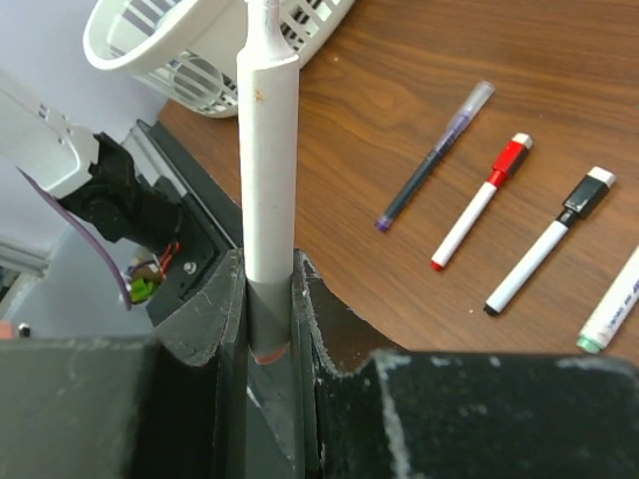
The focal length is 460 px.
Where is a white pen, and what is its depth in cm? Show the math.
Location: (594, 187)
Edges: (489, 314), (607, 171)
Apparent span = √((607 − 489)² + (314 − 171)²) = 185 px
Physical span ≈ 11.1 cm
Depth = focal length × physical span / apparent span = 460 × 11.1 / 185 = 27.6 cm
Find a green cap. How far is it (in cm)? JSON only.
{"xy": [588, 345], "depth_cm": 24.6}
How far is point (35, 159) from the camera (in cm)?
41.7
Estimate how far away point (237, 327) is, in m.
0.088
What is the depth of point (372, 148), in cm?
41.7
